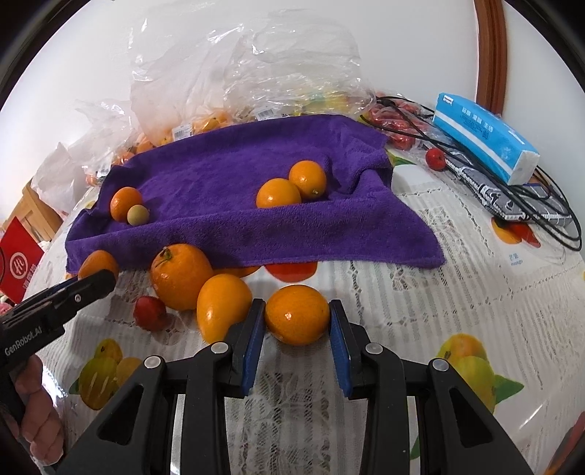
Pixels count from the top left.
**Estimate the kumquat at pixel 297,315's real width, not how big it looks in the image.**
Roughly 32 millimeters

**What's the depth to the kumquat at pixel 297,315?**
Roughly 101 millimeters

